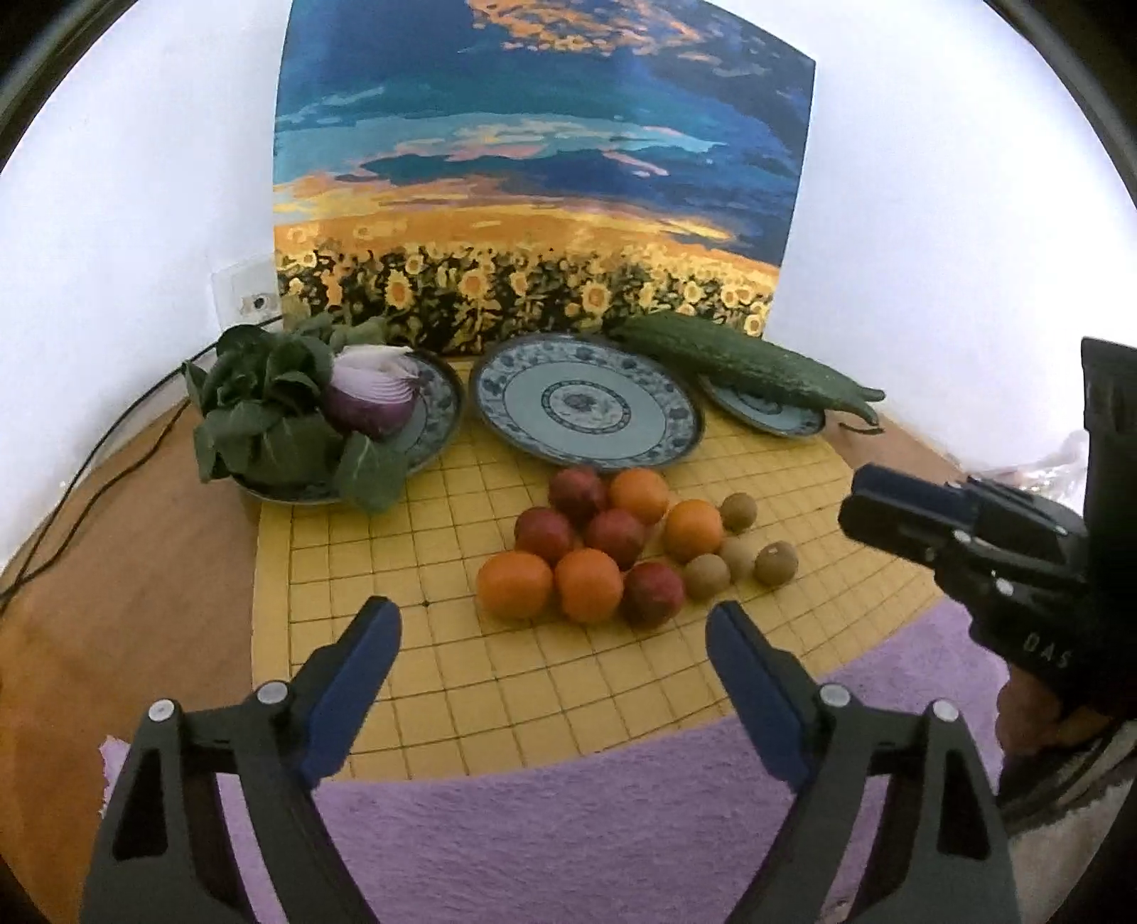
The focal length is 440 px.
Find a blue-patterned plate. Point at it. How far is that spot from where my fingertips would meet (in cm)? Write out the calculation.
Where the fingertips would meet: at (548, 598), depth ≈ 13.1 cm
Blue-patterned plate: at (570, 399), depth ≈ 32.7 cm
Ahead = object depth - fingertip depth = 32.7 - 13.1 = 19.6 cm
Right of the fingertips ≈ 1.6 cm
Down from the fingertips ≈ -10.0 cm
Distance = sqrt(ahead^2 + right^2 + down^2) = sqrt(19.6^2 + 1.6^2 + (-10.0)^2) = 22.1 cm
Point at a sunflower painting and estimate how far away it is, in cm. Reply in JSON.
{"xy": [487, 171], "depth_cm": 27.1}
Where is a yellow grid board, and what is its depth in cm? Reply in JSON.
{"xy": [480, 694], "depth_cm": 17.3}
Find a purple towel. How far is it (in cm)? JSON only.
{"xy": [653, 832], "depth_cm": 13.0}
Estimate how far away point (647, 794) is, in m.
0.14
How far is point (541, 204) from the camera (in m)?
0.30
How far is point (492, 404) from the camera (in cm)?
30.1
